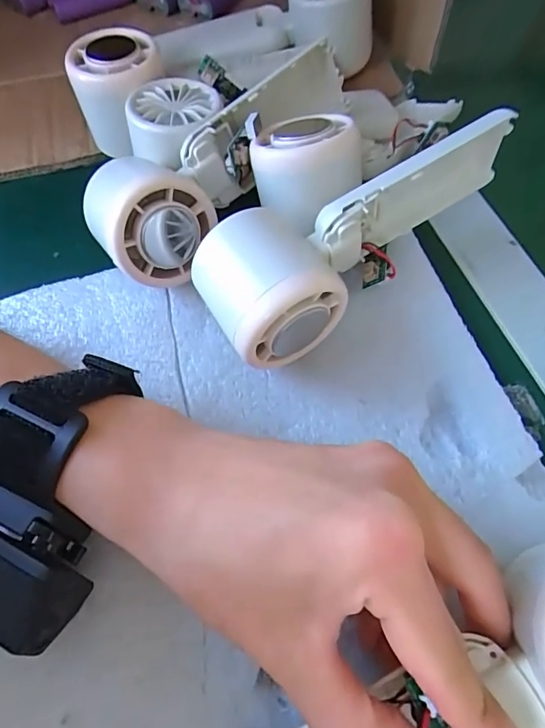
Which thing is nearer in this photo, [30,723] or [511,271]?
[30,723]

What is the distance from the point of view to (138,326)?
0.24 metres

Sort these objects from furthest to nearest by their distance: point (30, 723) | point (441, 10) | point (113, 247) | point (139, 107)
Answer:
point (441, 10) > point (139, 107) > point (113, 247) > point (30, 723)

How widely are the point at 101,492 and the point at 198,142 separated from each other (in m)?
0.18

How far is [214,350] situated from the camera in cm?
23.4

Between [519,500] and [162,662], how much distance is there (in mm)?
159

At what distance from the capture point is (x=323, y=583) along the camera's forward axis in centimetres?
12.2

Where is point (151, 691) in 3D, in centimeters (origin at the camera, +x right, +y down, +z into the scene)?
(-4.5, 12.2, 17.1)

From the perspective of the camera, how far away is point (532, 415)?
0.22 m

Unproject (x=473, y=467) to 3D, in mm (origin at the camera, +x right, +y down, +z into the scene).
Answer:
(89, 46, 203)

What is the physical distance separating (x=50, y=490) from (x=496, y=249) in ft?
0.85

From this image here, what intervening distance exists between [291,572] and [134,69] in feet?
0.92

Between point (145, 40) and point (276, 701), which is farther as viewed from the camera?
point (145, 40)

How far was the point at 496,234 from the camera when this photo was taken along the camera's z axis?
27.3 cm

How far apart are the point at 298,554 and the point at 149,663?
97 mm

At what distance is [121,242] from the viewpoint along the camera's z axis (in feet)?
0.71

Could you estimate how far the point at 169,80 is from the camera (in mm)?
266

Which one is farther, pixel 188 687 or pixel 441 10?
pixel 441 10

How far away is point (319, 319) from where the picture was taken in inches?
8.11

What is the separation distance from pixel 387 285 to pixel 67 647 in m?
0.21

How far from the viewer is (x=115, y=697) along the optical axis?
0.17 meters

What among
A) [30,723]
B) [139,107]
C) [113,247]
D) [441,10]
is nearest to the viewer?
[30,723]

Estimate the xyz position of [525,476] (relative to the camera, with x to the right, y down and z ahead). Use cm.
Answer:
(11.1, 4.9, 20.2)
